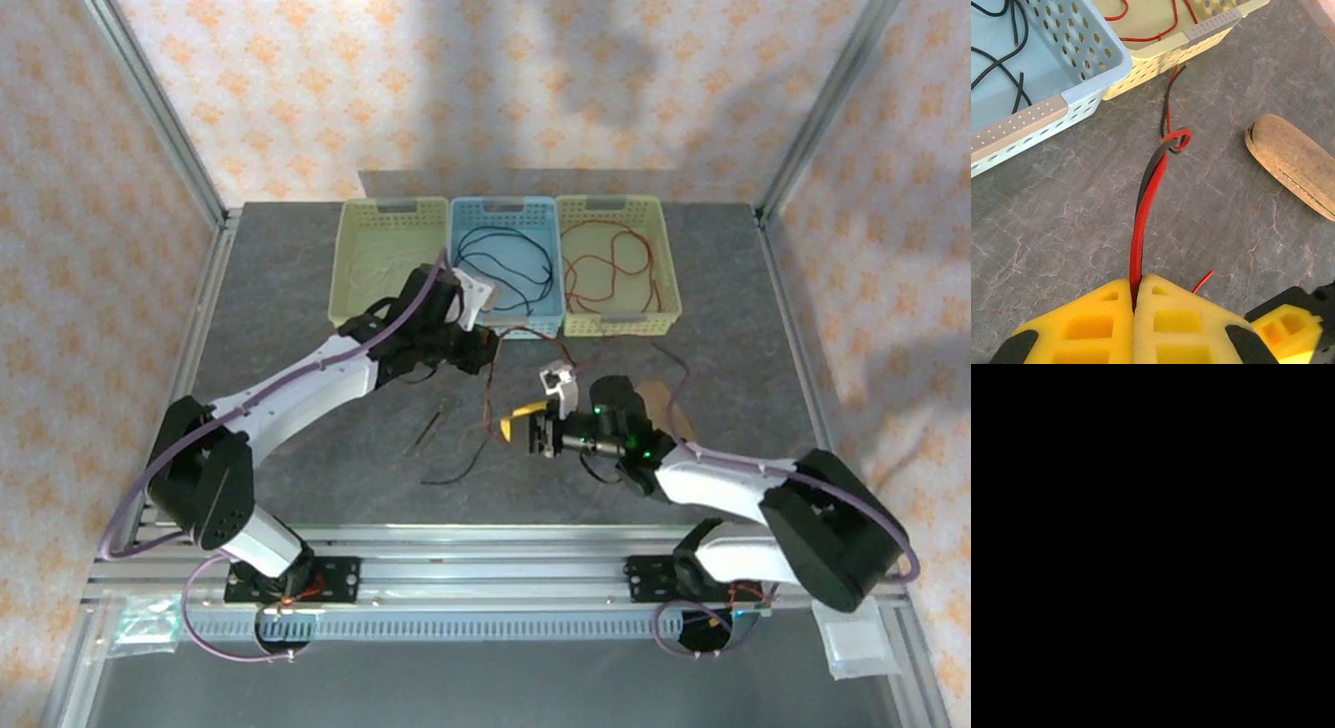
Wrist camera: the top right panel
What depth would a depth sensor at the camera report for the blue basket seen at (x=1003, y=136)? Write numbers in words.
One hundred sixty-three millimetres.
what's the gap in depth from the yellow basket seen at (x=1215, y=23) to the spot at (x=1198, y=18)
Write numbers in words.
One hundred twelve millimetres.
For this photo, is the spot at (x=974, y=167) or the spot at (x=1156, y=255) closer to the camera?
The spot at (x=974, y=167).
